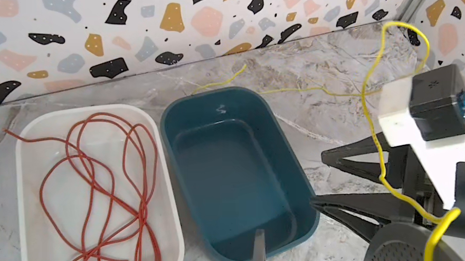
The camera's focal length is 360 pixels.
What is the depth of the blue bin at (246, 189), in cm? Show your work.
Actual size ≈ 16.6 cm
Opposite edges: (184, 195), (292, 149)
Size in pixels = √((292 − 184)² + (195 − 149)²) = 117 px
Depth = focal length × actual size ÷ size in pixels = 360 × 16.6 ÷ 117 = 51.1 cm
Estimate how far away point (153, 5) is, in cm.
52.4
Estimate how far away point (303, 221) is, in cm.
50.7
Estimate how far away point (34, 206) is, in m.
0.43
